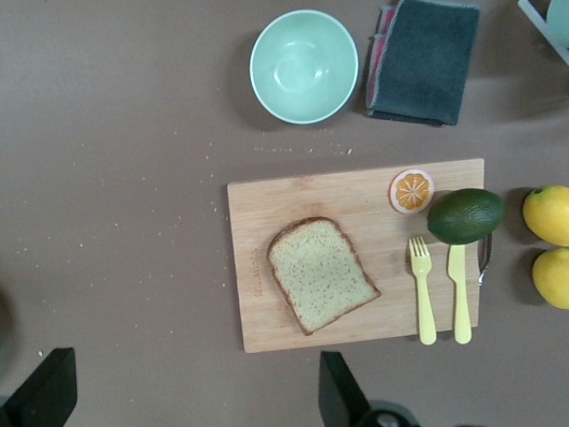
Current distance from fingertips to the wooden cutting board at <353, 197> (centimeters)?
41.0 centimeters
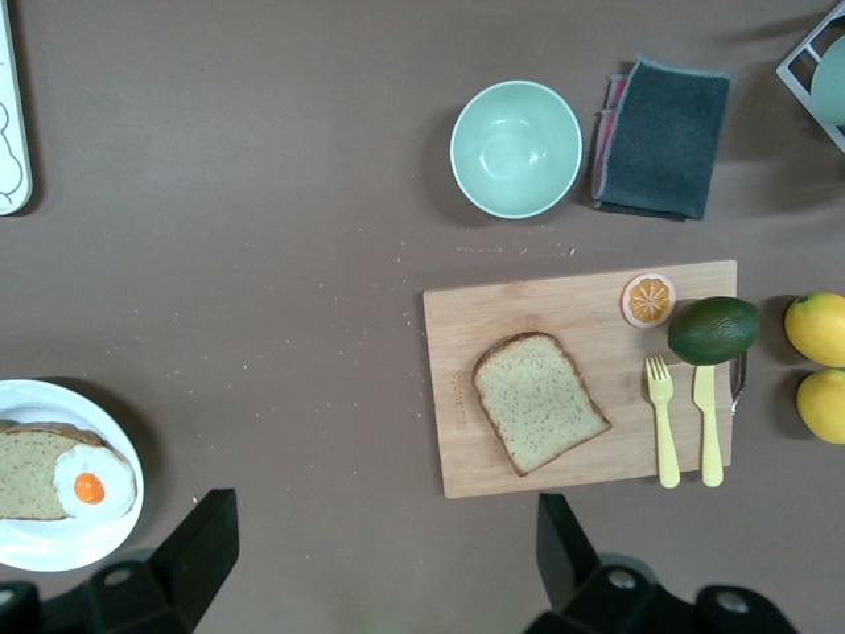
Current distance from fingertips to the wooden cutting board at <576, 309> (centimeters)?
41.2 centimeters
